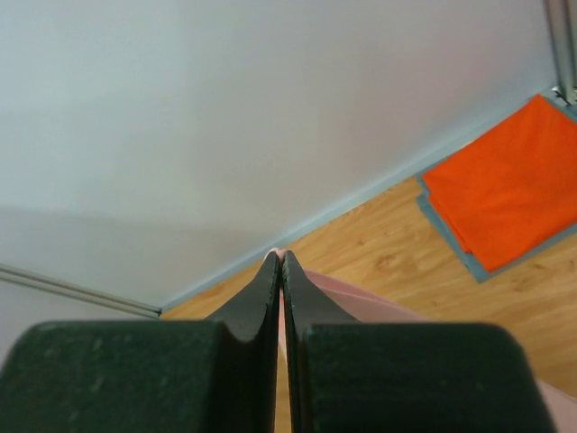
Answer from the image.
1. Which is closest to the camera between point column 107, row 170 and point column 149, row 56?
[a] point column 107, row 170
[b] point column 149, row 56
[b] point column 149, row 56
2. Report the depth value at point column 34, row 59.
[a] 484 mm
[b] 155 mm
[c] 274 mm
[a] 484 mm
3. whether point column 260, row 289 is farther from the viewer than point column 230, row 71
[a] No
[b] Yes
[a] No
4. What is the depth value of point column 117, row 153?
[a] 374 mm
[b] 628 mm
[b] 628 mm
5. Could you estimate how far point column 118, row 244 is from the camera?
[a] 1776 mm
[b] 1218 mm
[c] 835 mm
[d] 2590 mm
[c] 835 mm
6. Distance from point column 260, row 289 to point column 118, row 244?
[a] 831 mm
[b] 590 mm
[c] 420 mm
[d] 298 mm
[a] 831 mm
